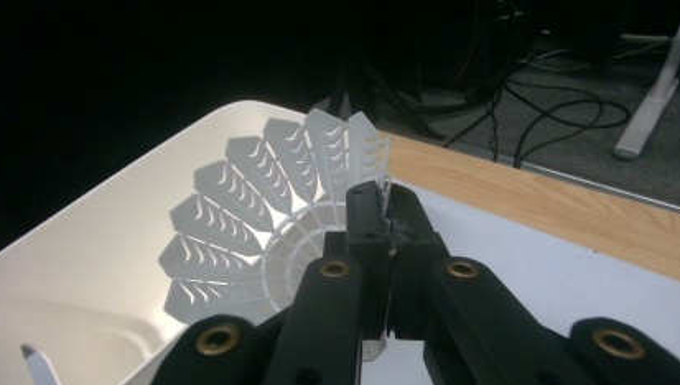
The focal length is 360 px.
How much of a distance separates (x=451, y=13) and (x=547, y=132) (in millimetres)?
579

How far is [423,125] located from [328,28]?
549 mm

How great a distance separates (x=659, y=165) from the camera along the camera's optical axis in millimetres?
1138

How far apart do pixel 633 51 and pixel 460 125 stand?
0.825m

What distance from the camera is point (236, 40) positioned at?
1229 mm

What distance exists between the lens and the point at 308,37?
1.421 m

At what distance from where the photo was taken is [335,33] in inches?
55.20

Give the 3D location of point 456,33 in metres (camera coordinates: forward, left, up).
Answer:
(1.354, -0.444, 0.604)

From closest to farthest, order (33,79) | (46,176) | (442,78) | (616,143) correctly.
(33,79), (46,176), (616,143), (442,78)

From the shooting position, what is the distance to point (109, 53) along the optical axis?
987mm

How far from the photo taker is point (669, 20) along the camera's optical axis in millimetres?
1494

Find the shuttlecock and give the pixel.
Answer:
[256,222]

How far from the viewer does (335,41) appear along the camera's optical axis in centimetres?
143.8

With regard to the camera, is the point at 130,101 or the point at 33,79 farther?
the point at 130,101

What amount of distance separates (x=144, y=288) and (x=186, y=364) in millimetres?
354

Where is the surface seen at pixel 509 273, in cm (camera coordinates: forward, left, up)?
(31.9, -15.2, -7.3)

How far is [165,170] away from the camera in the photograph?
1.097ft

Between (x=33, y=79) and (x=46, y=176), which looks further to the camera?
(x=46, y=176)
